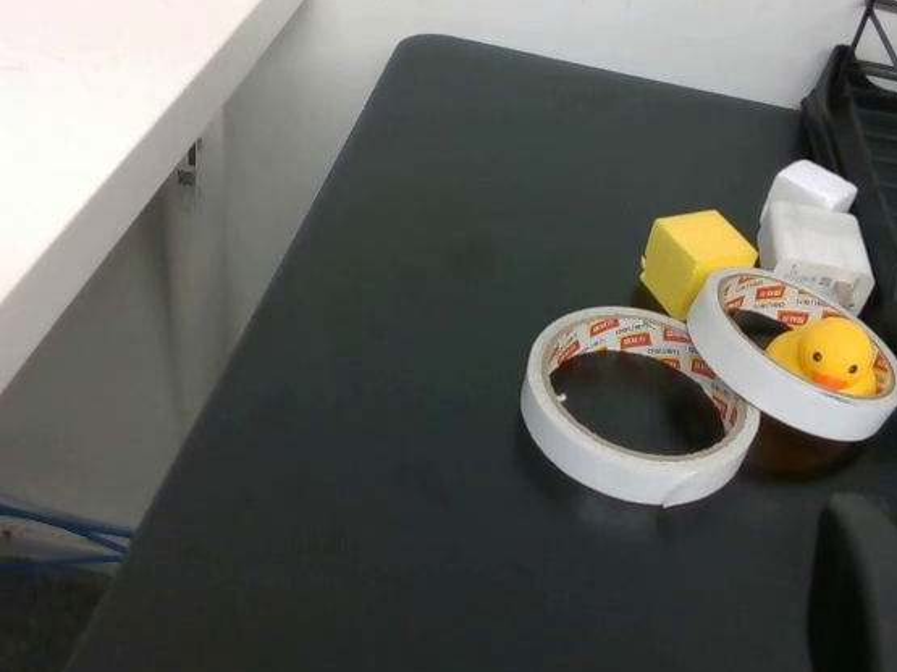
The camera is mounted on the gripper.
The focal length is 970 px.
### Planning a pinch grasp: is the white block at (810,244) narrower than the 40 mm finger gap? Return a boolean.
false

